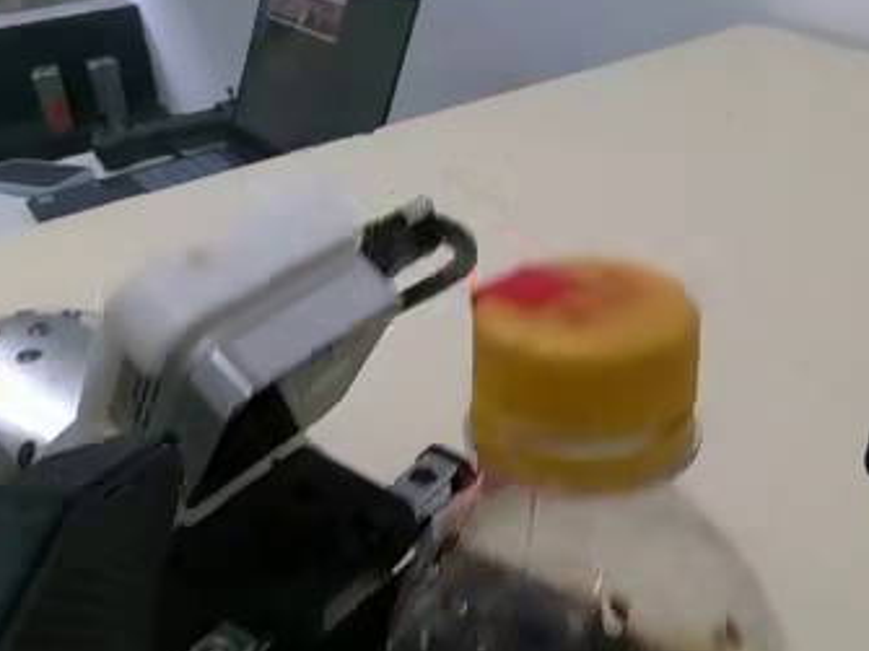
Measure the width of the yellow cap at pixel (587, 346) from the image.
2.7cm
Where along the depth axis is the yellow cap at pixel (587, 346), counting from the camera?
12.1cm
